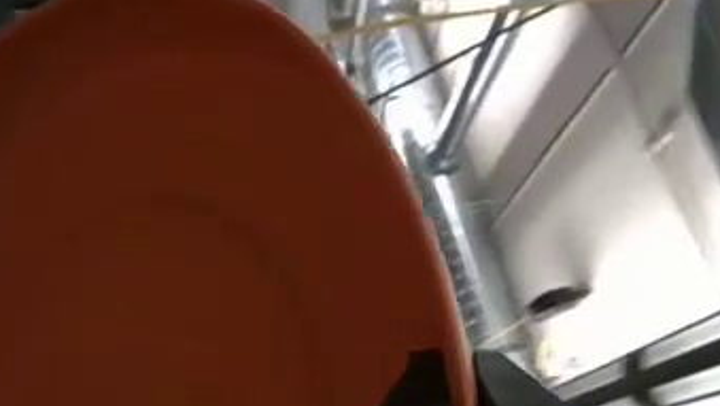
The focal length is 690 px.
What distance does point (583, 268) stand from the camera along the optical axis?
3659mm

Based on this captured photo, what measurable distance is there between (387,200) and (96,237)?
8.3cm

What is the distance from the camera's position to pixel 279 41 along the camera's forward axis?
0.129 m

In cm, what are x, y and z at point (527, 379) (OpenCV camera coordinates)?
(2.3, 2.4, 9.1)

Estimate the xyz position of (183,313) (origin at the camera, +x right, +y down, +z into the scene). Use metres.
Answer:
(-0.038, 0.024, 0.151)

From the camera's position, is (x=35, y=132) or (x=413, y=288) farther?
(x=35, y=132)

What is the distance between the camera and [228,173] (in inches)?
5.67

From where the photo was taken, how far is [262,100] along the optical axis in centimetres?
13.6

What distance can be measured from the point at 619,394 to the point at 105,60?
240.5 cm

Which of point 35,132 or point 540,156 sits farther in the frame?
point 540,156

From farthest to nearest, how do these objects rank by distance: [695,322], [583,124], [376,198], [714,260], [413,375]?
[583,124]
[714,260]
[695,322]
[376,198]
[413,375]

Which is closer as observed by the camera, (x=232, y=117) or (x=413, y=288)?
(x=413, y=288)

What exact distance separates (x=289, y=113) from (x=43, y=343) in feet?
0.284

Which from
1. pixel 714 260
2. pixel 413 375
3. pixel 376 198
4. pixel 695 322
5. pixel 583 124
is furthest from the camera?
pixel 583 124

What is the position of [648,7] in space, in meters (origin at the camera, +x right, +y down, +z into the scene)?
(1.265, -0.850, 3.022)

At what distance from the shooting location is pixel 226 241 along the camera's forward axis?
14.7cm

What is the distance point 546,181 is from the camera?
394.4 centimetres

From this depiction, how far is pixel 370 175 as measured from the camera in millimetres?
116

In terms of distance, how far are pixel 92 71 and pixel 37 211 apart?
37mm

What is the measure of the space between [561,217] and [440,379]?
3.907 m

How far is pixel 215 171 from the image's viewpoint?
0.146 metres

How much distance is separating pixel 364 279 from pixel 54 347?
0.086 metres

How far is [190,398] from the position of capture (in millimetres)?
147
